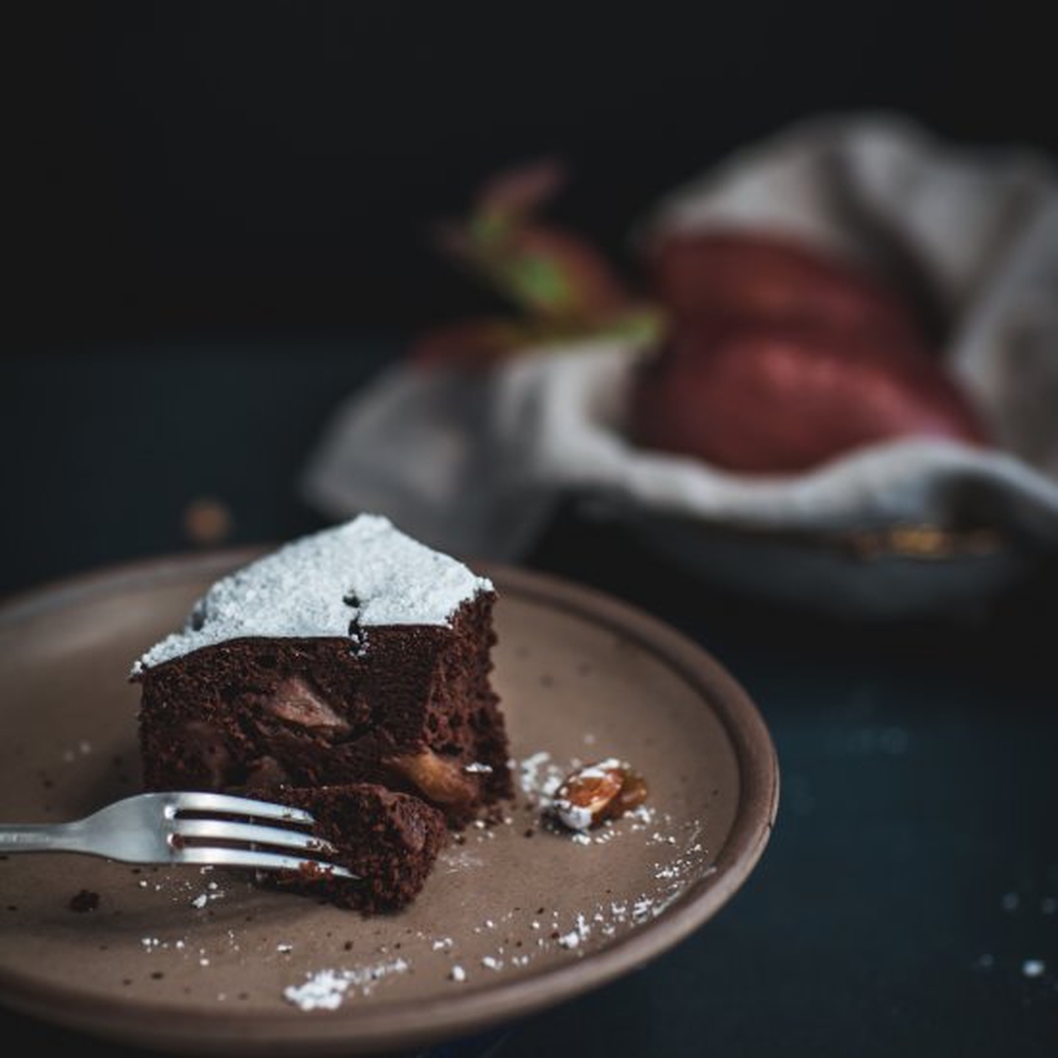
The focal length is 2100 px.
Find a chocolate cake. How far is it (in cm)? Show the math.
Pixel: (333, 678)
Edges: (145, 689), (487, 666)
Apparent size = sqrt((487 - 145)^2 + (689 - 666)^2) = 343 px
True size ≈ 7.7 cm
Distance from the camera = focal length * true size / apparent size = 2100 * 7.7 / 343 = 47.1 cm
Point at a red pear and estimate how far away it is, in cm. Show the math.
Pixel: (791, 397)
Edges: (633, 397), (964, 397)
Apparent size = 964 - 633 = 331 px
True size ≈ 9.7 cm
Distance from the camera = focal length * true size / apparent size = 2100 * 9.7 / 331 = 61.5 cm
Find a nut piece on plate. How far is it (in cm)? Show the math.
Pixel: (597, 795)
Edges: (551, 810), (641, 778)
Apparent size = sqrt((641 - 551)^2 + (810 - 778)^2) = 96 px
True size ≈ 2.1 cm
Distance from the camera = focal length * true size / apparent size = 2100 * 2.1 / 96 = 45.9 cm
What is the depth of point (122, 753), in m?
0.493
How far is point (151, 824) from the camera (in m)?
0.442
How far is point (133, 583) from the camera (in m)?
0.539
